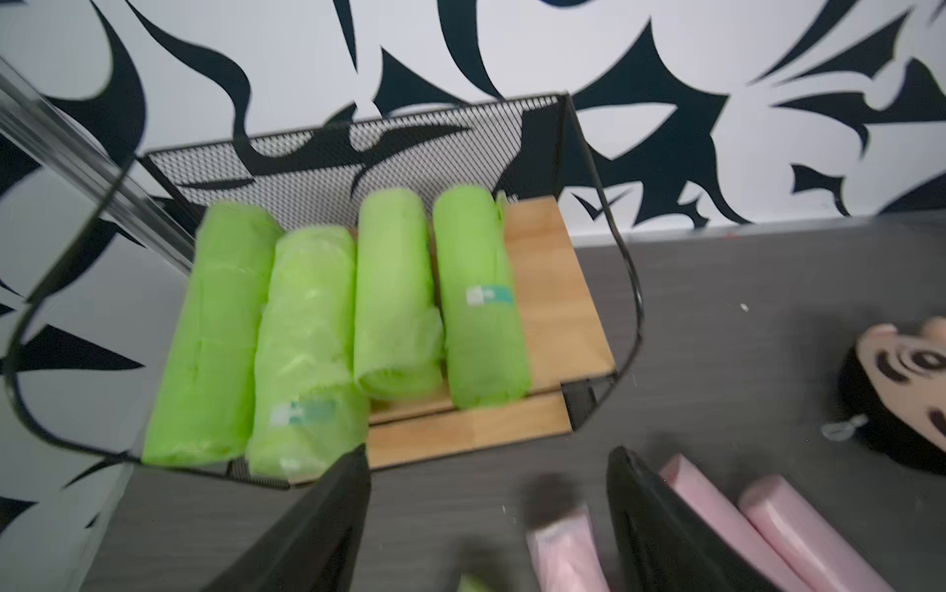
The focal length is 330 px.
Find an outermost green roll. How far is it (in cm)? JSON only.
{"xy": [310, 424], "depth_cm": 15.8}
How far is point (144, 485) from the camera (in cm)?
33.4
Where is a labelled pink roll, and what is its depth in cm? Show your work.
Position in the image: (783, 516)
Edges: (792, 567), (832, 528)
Size in pixels = sqrt((832 - 792)^2 + (567 - 528)^2) = 56 px
Physical size ≈ 4.4 cm
Depth = focal length * physical size / size in pixels = 330 * 4.4 / 56 = 25.9 cm
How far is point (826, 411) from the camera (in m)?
0.35
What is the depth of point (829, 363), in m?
0.38
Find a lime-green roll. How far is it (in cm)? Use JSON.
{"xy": [399, 325], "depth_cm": 18.0}
